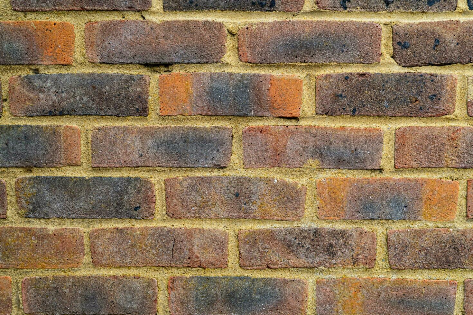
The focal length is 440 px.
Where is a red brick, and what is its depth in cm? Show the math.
Location: (310, 41)
Edges: (239, 43), (380, 41)
Size in pixels = sqrt((380 - 239)^2 + (43 - 41)^2) = 141 px
Physical size ≈ 21.3 cm
Distance = focal length * physical size / size in pixels = 440 * 21.3 / 141 = 66.5 cm
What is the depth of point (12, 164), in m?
0.68
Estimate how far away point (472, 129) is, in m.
0.67
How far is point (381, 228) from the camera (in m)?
0.68
